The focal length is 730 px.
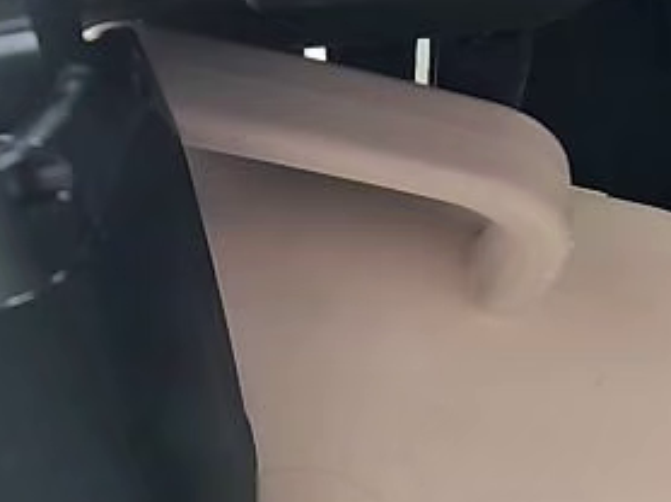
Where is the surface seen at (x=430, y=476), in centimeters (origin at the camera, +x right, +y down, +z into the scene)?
(1.3, 3.0, 10.0)

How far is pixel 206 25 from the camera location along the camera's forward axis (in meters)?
0.081

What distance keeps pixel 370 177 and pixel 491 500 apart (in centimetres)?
5.0

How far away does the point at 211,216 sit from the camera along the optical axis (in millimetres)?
86

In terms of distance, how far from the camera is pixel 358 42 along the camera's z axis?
0.071 metres

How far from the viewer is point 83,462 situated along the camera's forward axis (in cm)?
6.0

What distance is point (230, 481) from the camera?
75mm

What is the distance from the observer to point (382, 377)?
0.096m

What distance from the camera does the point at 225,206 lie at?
8.6 cm

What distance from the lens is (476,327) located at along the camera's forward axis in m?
0.096

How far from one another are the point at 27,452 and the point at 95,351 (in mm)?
10

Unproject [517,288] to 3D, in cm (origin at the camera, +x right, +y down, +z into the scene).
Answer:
(2.2, 0.5, 9.2)

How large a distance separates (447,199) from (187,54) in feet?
0.109

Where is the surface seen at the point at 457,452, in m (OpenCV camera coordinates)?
(0.016, 0.027, 0.100)

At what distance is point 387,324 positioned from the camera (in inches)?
3.71

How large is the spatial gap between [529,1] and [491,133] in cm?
2.2
